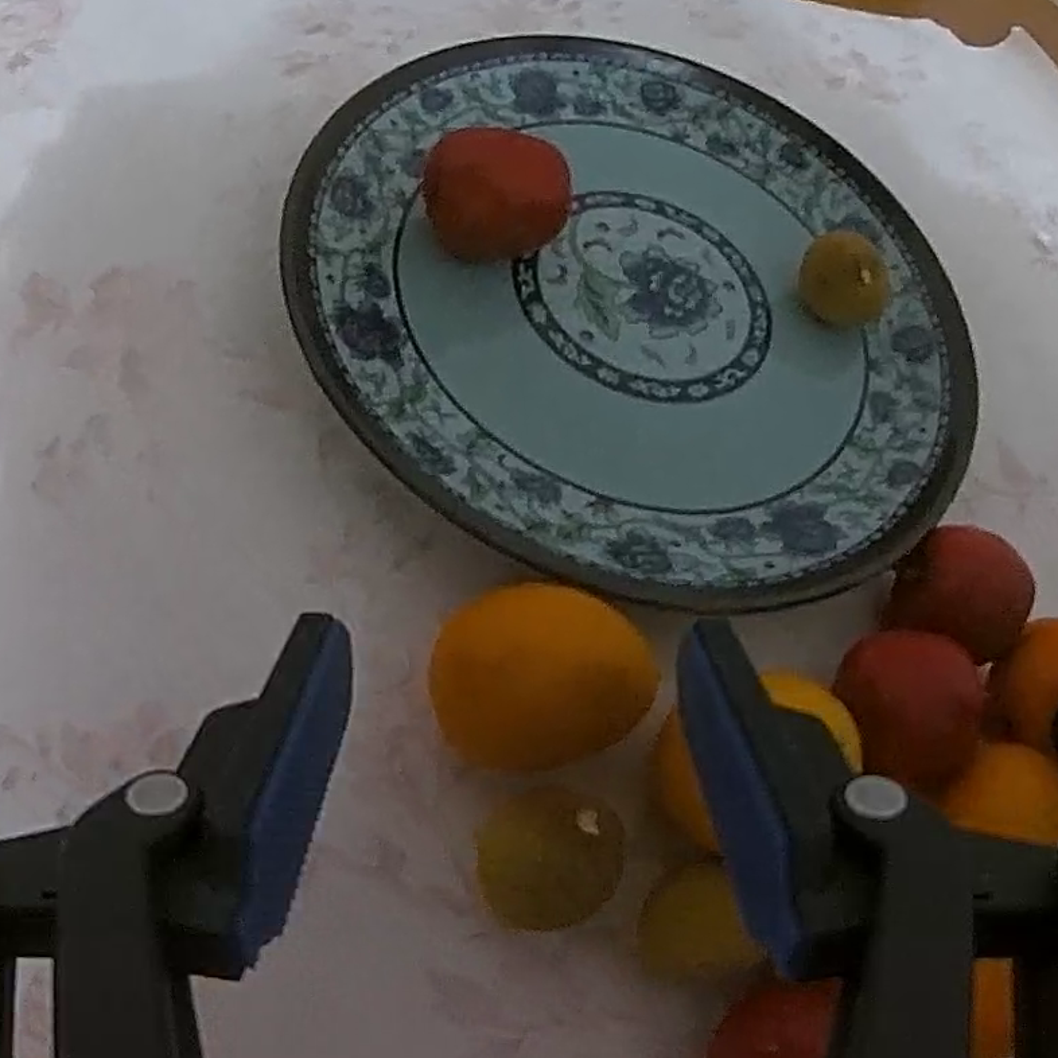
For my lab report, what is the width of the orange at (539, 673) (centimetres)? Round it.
4 centimetres
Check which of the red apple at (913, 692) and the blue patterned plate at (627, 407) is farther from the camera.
The blue patterned plate
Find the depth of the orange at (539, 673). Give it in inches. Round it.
5 inches
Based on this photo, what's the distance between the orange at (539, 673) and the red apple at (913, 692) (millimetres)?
71 millimetres
